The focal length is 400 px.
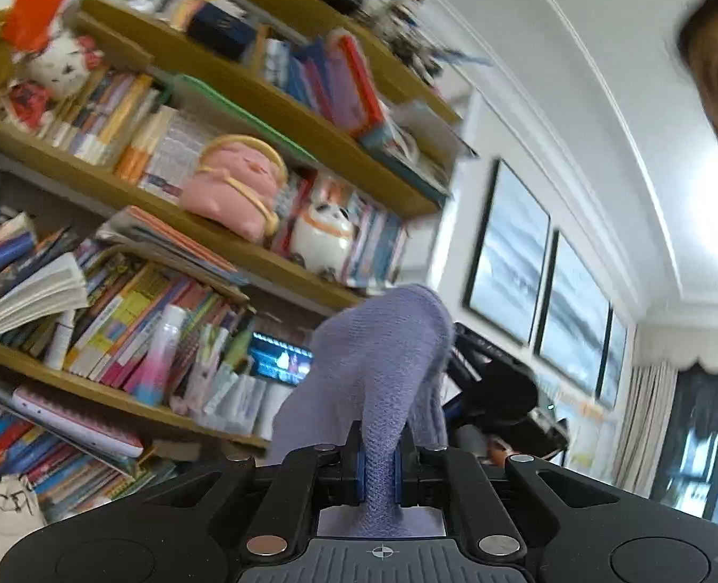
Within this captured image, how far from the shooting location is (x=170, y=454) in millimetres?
586

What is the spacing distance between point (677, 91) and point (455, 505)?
8.602 ft

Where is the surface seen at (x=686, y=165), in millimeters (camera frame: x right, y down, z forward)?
(2137, -920, 1881)

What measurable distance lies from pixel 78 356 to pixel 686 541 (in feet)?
2.131

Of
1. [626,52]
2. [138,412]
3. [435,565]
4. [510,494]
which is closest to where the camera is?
[435,565]

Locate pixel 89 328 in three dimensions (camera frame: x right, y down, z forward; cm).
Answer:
(-41.4, 4.5, 50.6)

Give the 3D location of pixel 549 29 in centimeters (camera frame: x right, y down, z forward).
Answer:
(101.9, -151.1, 168.2)

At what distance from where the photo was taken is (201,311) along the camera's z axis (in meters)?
0.601

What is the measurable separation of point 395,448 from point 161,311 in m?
0.574

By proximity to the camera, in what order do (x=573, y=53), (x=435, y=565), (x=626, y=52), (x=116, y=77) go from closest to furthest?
(x=435, y=565), (x=116, y=77), (x=626, y=52), (x=573, y=53)

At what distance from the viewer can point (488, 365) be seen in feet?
0.922

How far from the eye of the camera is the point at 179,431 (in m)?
0.623

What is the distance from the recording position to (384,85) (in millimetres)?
763

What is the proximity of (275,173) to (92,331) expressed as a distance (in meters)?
0.376

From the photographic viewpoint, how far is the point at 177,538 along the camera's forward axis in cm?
5.5

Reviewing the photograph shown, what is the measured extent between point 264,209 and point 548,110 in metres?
2.368

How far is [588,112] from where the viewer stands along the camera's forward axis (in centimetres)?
206.2

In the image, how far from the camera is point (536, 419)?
287mm

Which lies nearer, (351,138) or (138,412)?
(138,412)

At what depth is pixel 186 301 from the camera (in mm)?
594

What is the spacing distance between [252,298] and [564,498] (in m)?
0.604

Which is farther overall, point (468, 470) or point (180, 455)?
point (180, 455)
